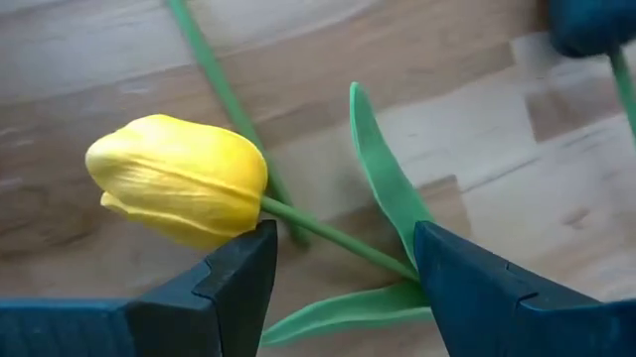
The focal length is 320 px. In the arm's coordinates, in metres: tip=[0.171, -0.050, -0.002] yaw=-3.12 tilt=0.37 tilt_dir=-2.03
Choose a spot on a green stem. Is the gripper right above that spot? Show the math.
Green stem: pixel (272, 206)
Spot straight below the gripper: (344, 233)
Error right in the image: about -0.026 m
Error up in the image: about 0.012 m
Image right, in the arm's axes = (cos(yaw), sin(yaw)) = (cos(-3.12), sin(-3.12)) = (-1.000, -0.022)
Image up, in the arm's axes = (-sin(yaw), cos(yaw)) = (0.022, -1.000)
Move = error right * image right + error up * image up = -0.026 * (-1.000, -0.022) + 0.012 * (0.022, -1.000) = (0.026, -0.011) m
New position = tip + move = (0.171, -0.050) + (0.026, -0.011) = (0.197, -0.061) m
Distance to move = sqrt(0.026^2 + (-0.011)^2) = 0.028 m
Lined up (within 0.02 m)? 0.028 >= 0.02, so no
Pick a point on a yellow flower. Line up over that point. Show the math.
Yellow flower: pixel (177, 170)
Spot straight below the gripper: (344, 233)
Error right in the image: about -0.052 m
Error up in the image: about 0.023 m
Image right, in the arm's axes = (cos(yaw), sin(yaw)) = (cos(-3.12), sin(-3.12)) = (-1.000, -0.022)
Image up, in the arm's axes = (-sin(yaw), cos(yaw)) = (0.022, -1.000)
Move = error right * image right + error up * image up = -0.052 * (-1.000, -0.022) + 0.023 * (0.022, -1.000) = (0.053, -0.022) m
New position = tip + move = (0.171, -0.050) + (0.053, -0.022) = (0.224, -0.072) m
Distance to move = sqrt(0.053^2 + (-0.022)^2) = 0.057 m
Lined up to begin with (within 0.02 m)? 0.057 >= 0.02, so no
